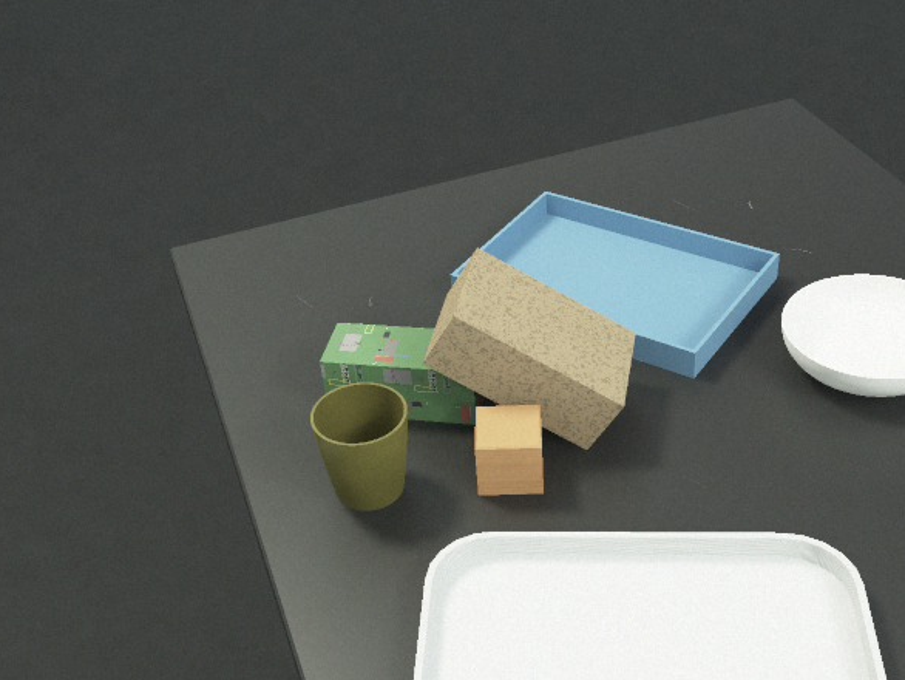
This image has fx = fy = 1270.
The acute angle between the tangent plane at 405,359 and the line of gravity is 89°.
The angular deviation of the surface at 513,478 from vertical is 0°.
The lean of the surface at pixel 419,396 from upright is 0°.
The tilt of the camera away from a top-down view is 53°.
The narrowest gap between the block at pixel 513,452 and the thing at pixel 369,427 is 1.7 inches.
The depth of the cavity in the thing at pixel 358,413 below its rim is 2.2 inches.
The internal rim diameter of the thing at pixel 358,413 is 2.3 inches.
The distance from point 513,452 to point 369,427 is 4.1 inches.
